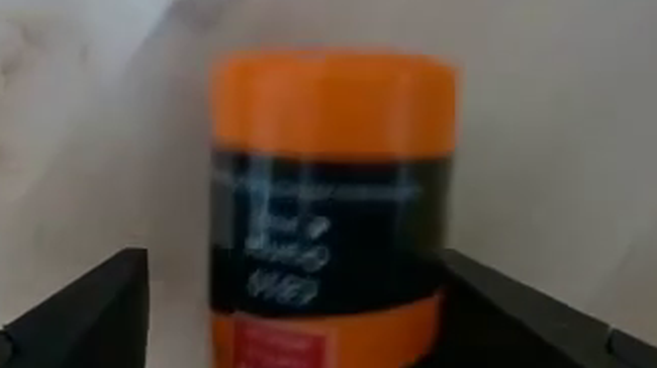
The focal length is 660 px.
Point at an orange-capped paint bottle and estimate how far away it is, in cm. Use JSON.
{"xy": [332, 282], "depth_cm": 7.6}
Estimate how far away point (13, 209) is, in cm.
11.4
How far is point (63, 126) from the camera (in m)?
0.11
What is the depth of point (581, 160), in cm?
11.0
